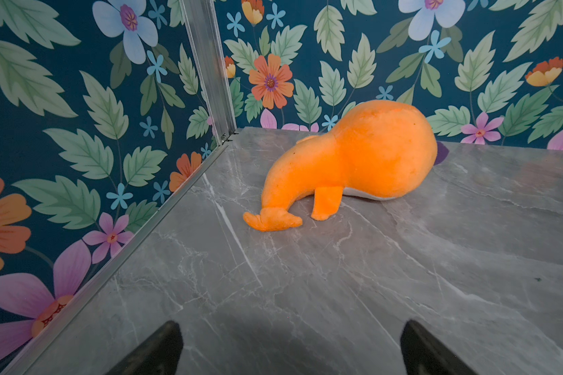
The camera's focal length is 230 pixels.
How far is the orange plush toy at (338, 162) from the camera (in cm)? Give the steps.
Real size ~ 18.2 cm
Edge pixels: (264, 186), (433, 133)
Apparent size = sqrt((433 - 264)**2 + (186 - 133)**2) = 177 px
Distance from the camera = focal length * real size / apparent size = 230 * 18.2 / 177 = 23.6 cm
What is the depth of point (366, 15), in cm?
33.5
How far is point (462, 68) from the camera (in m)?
0.34
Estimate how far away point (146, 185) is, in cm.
32.2
